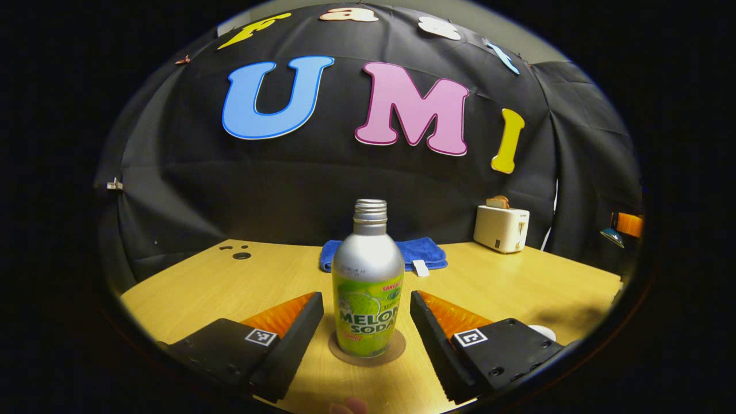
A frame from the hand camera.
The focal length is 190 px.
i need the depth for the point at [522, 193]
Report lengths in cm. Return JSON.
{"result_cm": 57.4}

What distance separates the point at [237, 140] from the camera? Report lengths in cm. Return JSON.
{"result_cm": 38.3}

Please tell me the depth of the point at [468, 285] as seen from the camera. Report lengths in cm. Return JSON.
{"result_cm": 31.0}

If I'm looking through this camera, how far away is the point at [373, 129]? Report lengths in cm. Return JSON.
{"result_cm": 43.5}

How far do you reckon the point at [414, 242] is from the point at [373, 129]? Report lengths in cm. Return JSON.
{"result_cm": 39.3}

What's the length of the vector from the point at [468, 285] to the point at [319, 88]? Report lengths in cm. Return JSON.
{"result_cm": 65.5}

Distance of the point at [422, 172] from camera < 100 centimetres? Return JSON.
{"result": true}

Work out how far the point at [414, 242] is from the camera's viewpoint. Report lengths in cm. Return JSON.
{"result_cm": 54.7}

